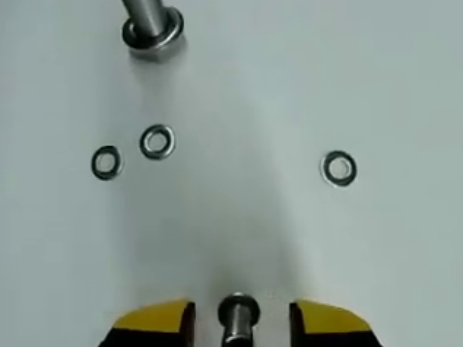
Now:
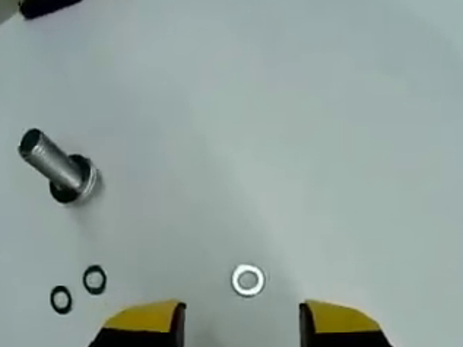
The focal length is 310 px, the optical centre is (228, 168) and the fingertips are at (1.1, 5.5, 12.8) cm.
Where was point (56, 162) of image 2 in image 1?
out of view
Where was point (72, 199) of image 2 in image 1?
[145, 47]
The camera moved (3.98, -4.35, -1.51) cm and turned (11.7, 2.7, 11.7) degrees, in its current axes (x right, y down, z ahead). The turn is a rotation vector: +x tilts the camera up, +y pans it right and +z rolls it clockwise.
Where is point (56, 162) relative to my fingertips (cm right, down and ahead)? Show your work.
Match in image 1: out of view, so can't triangulate
Estimated depth: about 16.0 cm
Right of the camera: about -10.0 cm
Down from the camera: about -0.4 cm
From the fingertips = (right, down, depth) - fingertips = (-10.0, -0.4, 16.0) - (1.1, 5.5, 12.8) = (-11.1, -5.9, 3.2) cm
Between the fingers? no
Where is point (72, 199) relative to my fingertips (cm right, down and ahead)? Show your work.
Match in image 1: (145, 47)
Lens distortion: too large to triangulate
Estimated depth: about 18.4 cm
Right of the camera: about -10.3 cm
Down from the camera: about 2.0 cm
From the fingertips = (right, down, depth) - fingertips = (-10.3, 2.0, 18.4) - (1.1, 5.5, 12.8) = (-11.4, -3.5, 5.6) cm
Between the fingers? no
